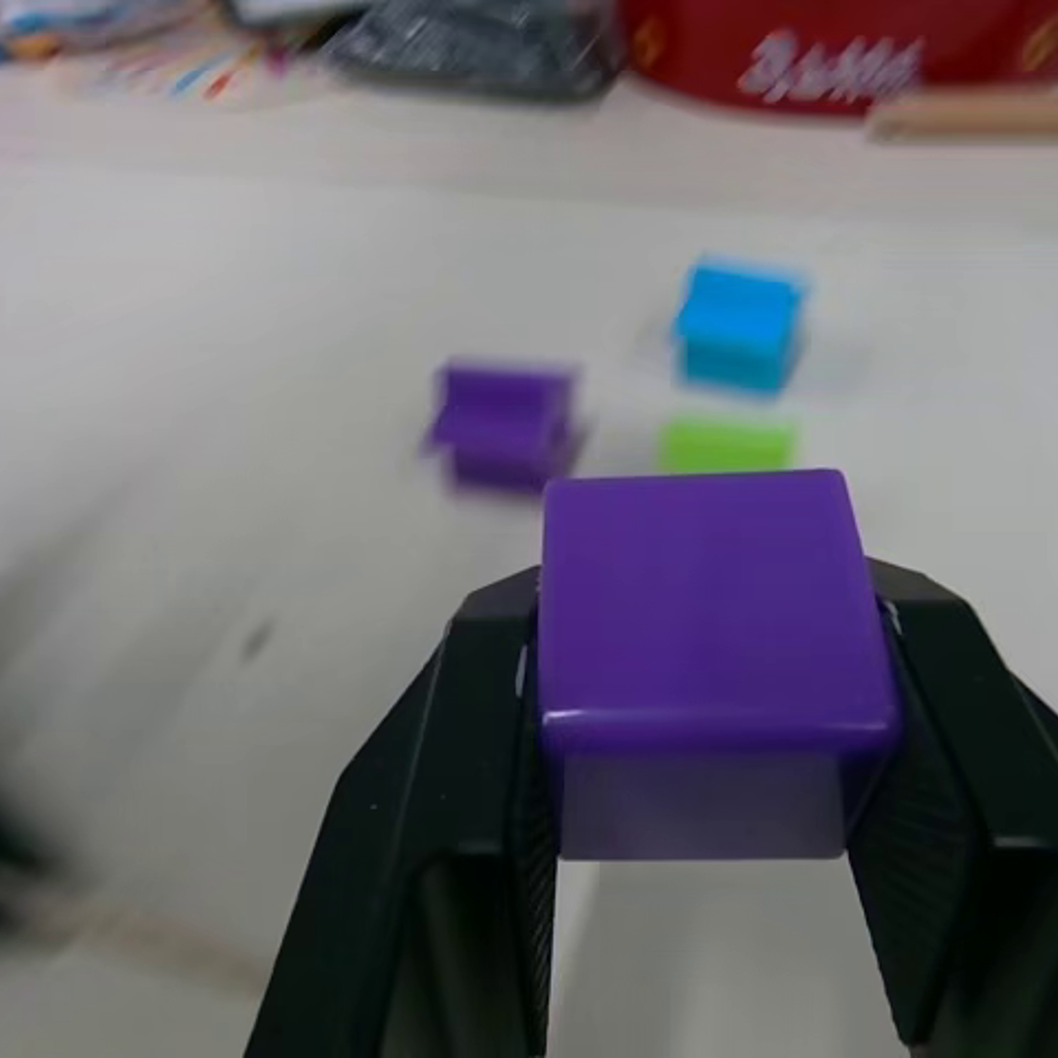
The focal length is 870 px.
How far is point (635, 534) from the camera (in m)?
0.080
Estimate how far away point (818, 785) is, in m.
0.071
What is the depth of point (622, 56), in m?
0.445
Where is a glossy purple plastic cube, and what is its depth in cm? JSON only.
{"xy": [702, 662], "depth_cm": 7.1}
